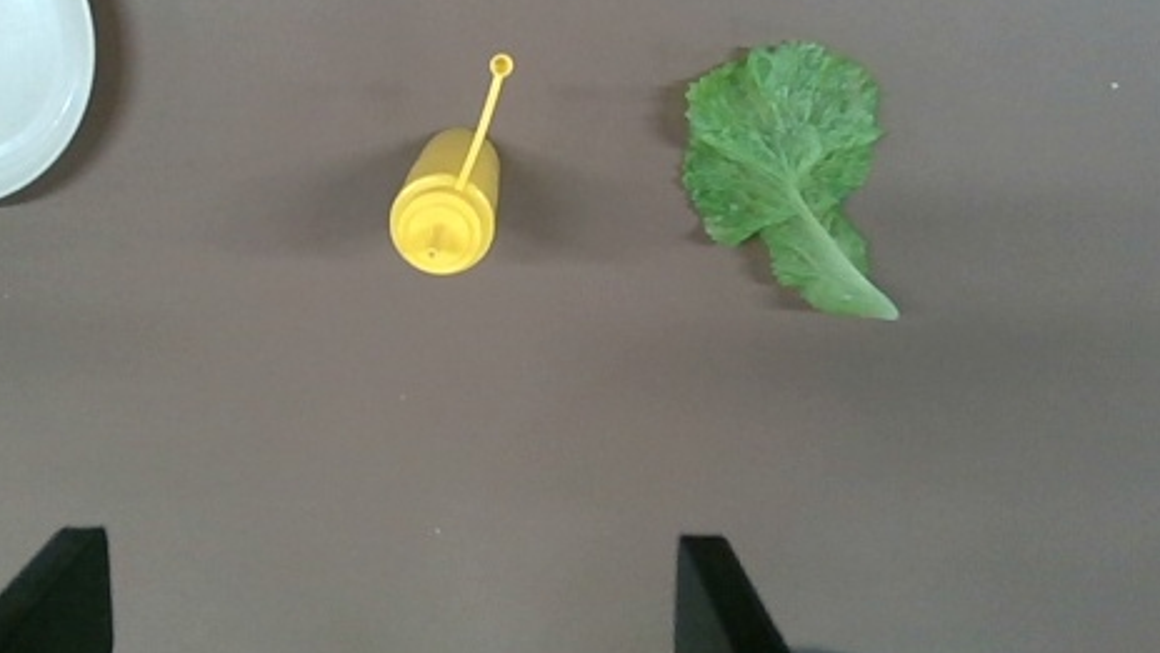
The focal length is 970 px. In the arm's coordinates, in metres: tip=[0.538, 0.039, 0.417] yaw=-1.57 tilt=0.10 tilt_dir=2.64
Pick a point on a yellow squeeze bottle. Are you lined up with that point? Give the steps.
Yellow squeeze bottle: at (441, 223)
Where the gripper would land: (466, 215)
Offset right in the image ≈ -0.012 m
Offset up in the image ≈ -0.004 m
Image right, in the arm's axes = (cos(yaw), sin(yaw)) = (cos(-1.57), sin(-1.57)) = (0.001, -1.000)
Image up, in the arm's axes = (-sin(yaw), cos(yaw)) = (1.000, 0.001)
Move = offset right × image right + offset up × image up = -0.012 × (0.001, -1.000) + (-0.004) × (1.000, 0.001) = (-0.004, 0.012) m
Goal = tip + move = (0.538, 0.039) + (-0.004, 0.012) = (0.534, 0.051) m
Distance to move = √((-0.004)² + 0.012²) = 0.013 m
Lined up (within 0.02 m)? 0.013 < 0.02, so yes
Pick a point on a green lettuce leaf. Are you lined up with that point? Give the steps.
Green lettuce leaf: at (786, 131)
Where the gripper would land: (466, 215)
Offset right in the image ≈ 0.174 m
Offset up in the image ≈ 0.020 m
Image right, in the arm's axes = (cos(yaw), sin(yaw)) = (cos(-1.57), sin(-1.57)) = (0.001, -1.000)
Image up, in the arm's axes = (-sin(yaw), cos(yaw)) = (1.000, 0.001)
Move = offset right × image right + offset up × image up = 0.174 × (0.001, -1.000) + 0.020 × (1.000, 0.001) = (0.020, -0.174) m
Goal = tip + move = (0.538, 0.039) + (0.020, -0.174) = (0.558, -0.135) m
Distance to move = √(0.020² + (-0.174)²) = 0.175 m
Lined up (within 0.02 m)? 0.175 ≥ 0.02, so no
